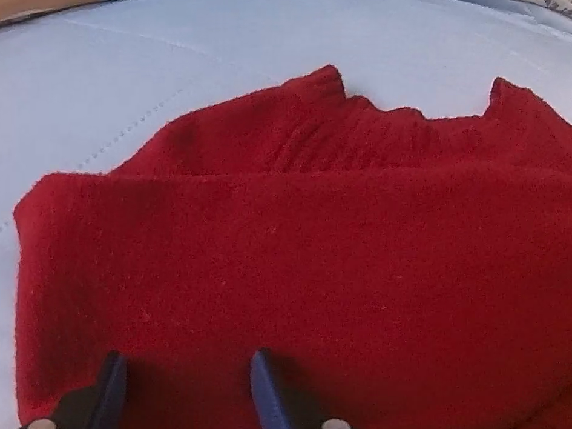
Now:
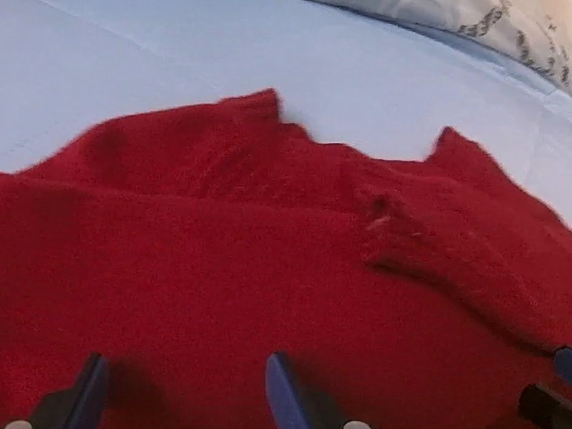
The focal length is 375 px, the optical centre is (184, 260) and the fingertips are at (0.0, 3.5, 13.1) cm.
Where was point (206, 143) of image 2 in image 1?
[278, 124]
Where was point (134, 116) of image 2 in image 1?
[207, 108]
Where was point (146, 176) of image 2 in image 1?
[225, 160]
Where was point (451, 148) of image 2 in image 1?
[505, 98]
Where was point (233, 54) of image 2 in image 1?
[282, 43]
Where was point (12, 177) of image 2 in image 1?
[99, 177]
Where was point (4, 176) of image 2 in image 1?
[91, 177]
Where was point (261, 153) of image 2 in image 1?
[331, 125]
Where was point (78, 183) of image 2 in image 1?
[165, 176]
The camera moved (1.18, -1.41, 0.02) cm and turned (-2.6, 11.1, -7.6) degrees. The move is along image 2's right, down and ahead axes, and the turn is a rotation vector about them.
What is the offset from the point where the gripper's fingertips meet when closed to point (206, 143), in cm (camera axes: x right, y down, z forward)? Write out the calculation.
In image 1: (278, 124)
Lens distortion: too large to triangulate
Estimated depth: about 17.6 cm
Right of the camera: about 1.1 cm
Down from the camera: about -5.7 cm
Offset = (right, down, depth) - fingertips = (1.1, -5.7, 17.6) - (0.0, 3.5, 13.1) = (1.1, -9.2, 4.5) cm
Would the fingertips close on that exact spot? no
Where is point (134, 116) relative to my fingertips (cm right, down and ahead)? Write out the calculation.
In image 1: (207, 108)
Lens distortion: small
Corrected for the turn = (207, 108) rotated by (2.6, -11.1, 7.6) degrees = (156, 87)
Disparity in y = 87 - 116 = -29 px
Pixels from centre = 87 - 260 = -173 px
Depth = (focal length * move down - pixels from centre * move ahead) / disparity = (375 * (-1.41) - (-173) * 0.02) / (-29) = (-528.75 - (-3.46)) / (-29) = -525.29 / (-29) = 18.1 cm
Right of the camera: about -2.6 cm
Down from the camera: about -7.4 cm
Offset = (right, down, depth) - fingertips = (-2.6, -7.4, 18.1) - (0.0, 3.5, 13.1) = (-2.6, -10.9, 5.0) cm
Would the fingertips close on that exact spot? no
